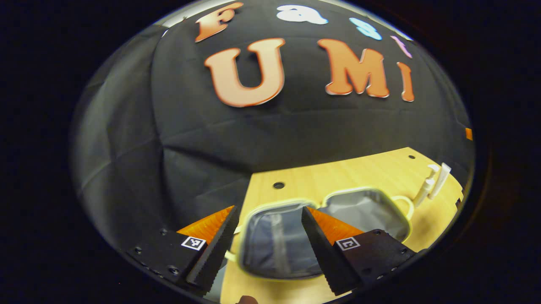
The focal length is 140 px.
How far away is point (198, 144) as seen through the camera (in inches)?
22.86

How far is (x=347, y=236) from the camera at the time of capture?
7.4 cm

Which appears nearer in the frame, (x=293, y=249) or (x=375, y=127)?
(x=293, y=249)

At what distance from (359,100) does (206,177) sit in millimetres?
870

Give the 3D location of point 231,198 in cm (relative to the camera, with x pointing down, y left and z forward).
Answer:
(27.7, 21.2, 69.9)

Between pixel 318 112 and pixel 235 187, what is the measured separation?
1.942ft

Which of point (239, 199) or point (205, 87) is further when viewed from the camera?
point (239, 199)

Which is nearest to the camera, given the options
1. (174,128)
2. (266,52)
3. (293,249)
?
(293,249)

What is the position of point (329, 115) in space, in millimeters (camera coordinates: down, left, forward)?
(-188, -251, 509)

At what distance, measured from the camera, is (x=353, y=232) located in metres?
0.076

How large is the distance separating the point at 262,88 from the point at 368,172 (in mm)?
596

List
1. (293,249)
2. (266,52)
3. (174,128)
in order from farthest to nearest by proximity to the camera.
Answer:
(174,128) → (266,52) → (293,249)

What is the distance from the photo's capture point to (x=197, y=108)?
501mm

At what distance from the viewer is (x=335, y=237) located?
77 mm

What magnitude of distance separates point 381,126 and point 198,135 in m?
0.947

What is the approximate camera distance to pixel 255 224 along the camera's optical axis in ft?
1.141

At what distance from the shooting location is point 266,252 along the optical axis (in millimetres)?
254

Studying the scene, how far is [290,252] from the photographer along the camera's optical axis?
24.5 cm

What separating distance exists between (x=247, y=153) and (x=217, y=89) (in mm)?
352

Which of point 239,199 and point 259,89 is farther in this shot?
point 239,199

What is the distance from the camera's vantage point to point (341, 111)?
49.9 centimetres

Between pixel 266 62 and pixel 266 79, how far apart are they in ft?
0.269

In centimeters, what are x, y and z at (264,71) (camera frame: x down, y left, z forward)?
(-35.1, 1.9, 41.5)
